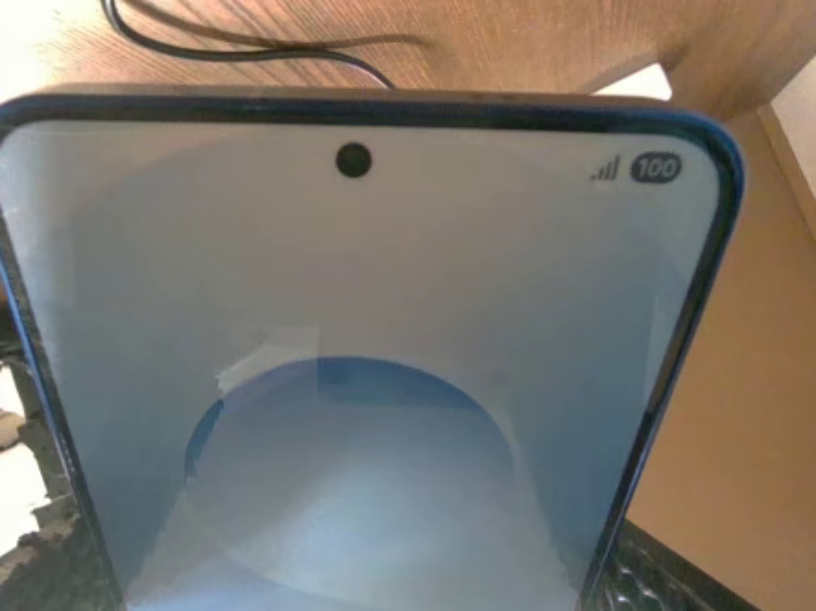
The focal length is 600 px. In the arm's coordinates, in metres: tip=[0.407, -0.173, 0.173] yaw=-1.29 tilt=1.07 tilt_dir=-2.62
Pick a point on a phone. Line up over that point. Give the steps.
Phone: at (359, 294)
Going straight down, the gripper lands at: (357, 545)
Error right in the picture ≈ 0.013 m
Error up in the picture ≈ 0.032 m
Picture right, in the arm's axes = (cos(yaw), sin(yaw)) = (cos(-1.29), sin(-1.29)) = (0.277, -0.961)
Picture up, in the arm's axes = (-sin(yaw), cos(yaw)) = (0.961, 0.277)
Move = error right · picture right + error up · picture up = 0.013 · (0.277, -0.961) + 0.032 · (0.961, 0.277) = (0.034, -0.004) m
New position = tip + move = (0.407, -0.173) + (0.034, -0.004) = (0.441, -0.177) m
Distance to move = √(0.034² + (-0.004)²) = 0.034 m
Already lined up (within 0.02 m)? 0.034 ≥ 0.02, so no
